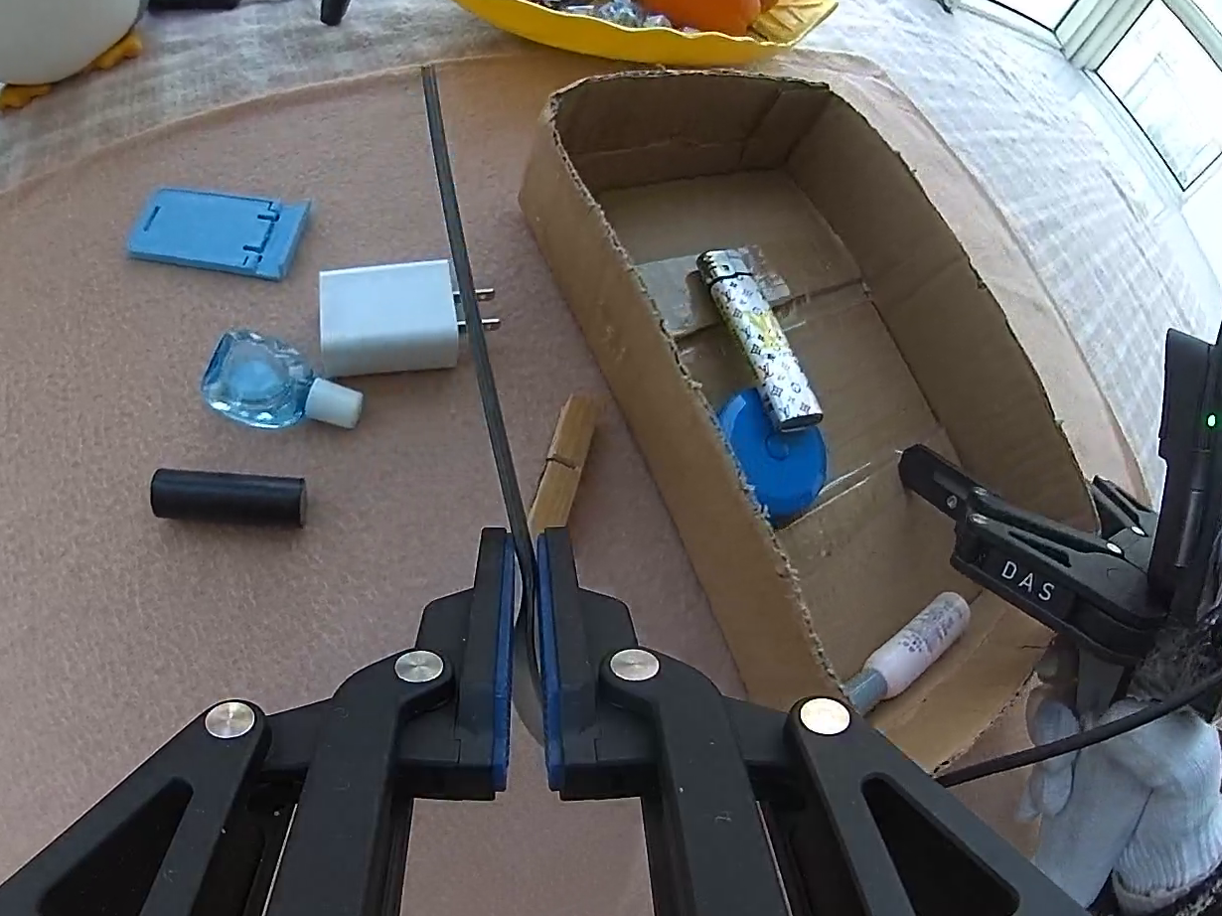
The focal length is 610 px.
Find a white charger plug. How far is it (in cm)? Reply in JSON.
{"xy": [384, 316], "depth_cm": 19.6}
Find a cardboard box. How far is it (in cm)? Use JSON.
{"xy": [914, 312], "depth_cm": 24.6}
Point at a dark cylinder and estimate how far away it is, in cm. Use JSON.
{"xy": [180, 496], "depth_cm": 16.6}
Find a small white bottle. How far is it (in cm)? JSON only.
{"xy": [931, 635], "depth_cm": 17.7}
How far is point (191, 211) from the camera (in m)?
0.221
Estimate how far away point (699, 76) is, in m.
0.221
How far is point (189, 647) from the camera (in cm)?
15.9
